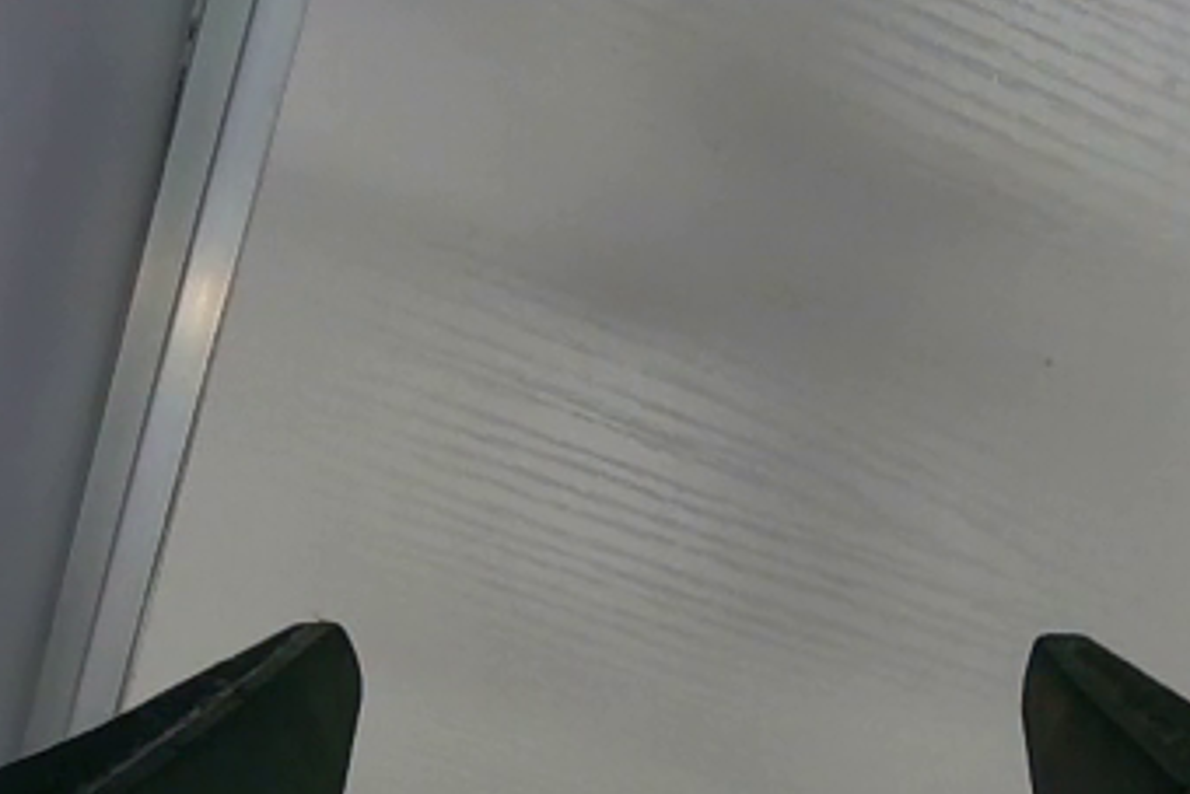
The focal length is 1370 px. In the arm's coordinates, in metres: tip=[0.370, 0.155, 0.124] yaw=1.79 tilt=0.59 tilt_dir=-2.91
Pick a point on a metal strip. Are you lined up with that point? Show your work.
Metal strip: pixel (211, 236)
Where the gripper would land: (714, 427)
Gap right in the image ~ -0.092 m
Gap up in the image ~ 0.033 m
Image right, in the arm's axes = (cos(yaw), sin(yaw)) = (cos(1.79), sin(1.79)) = (-0.217, 0.976)
Image up, in the arm's axes = (-sin(yaw), cos(yaw)) = (-0.976, -0.217)
Move = gap right * image right + gap up * image up = -0.092 * (-0.217, 0.976) + 0.033 * (-0.976, -0.217) = (-0.012, -0.097) m
Goal = tip + move = (0.370, 0.155) + (-0.012, -0.097) = (0.358, 0.058) m
Length of the move = sqrt((-0.012)**2 + (-0.097)**2) = 0.098 m
Lined up (within 0.02 m)? 0.098 >= 0.02, so no
